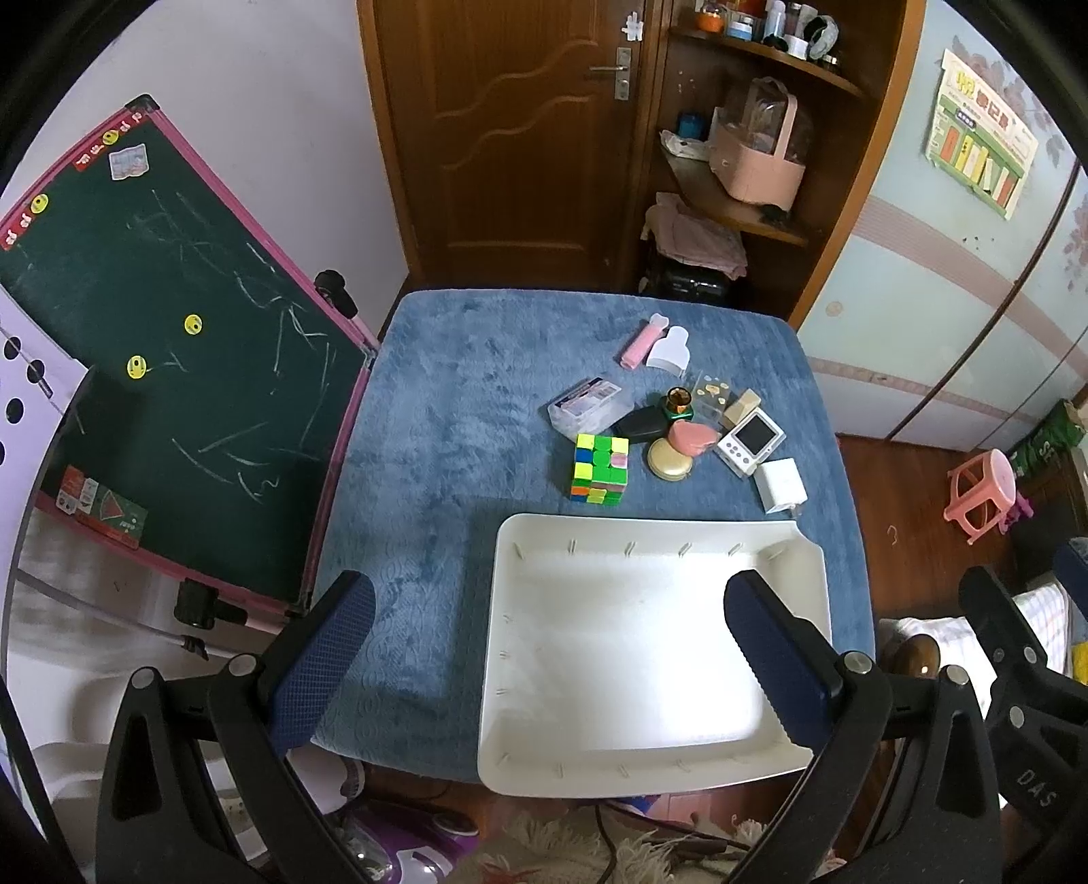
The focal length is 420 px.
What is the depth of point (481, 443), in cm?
47.6
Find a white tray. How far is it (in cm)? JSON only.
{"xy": [653, 538], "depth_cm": 37.4}
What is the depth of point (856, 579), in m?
0.39
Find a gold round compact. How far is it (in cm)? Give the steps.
Position in the image: (670, 460)
Endpoints: (648, 448), (686, 476)
Size in the image = sqrt((686 - 648)^2 + (476 - 448)^2) = 47 px
True size: about 5.3 cm
Depth = focal length * true size / size in the image = 420 * 5.3 / 47 = 47.4 cm
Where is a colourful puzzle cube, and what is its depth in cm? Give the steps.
Position in the image: (600, 468)
Endpoints: (596, 504), (604, 436)
Size in the image = sqrt((604 - 596)^2 + (504 - 436)^2) = 68 px
True size: about 7.1 cm
Depth = focal length * true size / size in the image = 420 * 7.1 / 68 = 43.9 cm
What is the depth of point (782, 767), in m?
0.24
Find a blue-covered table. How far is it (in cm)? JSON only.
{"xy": [463, 381], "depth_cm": 52.0}
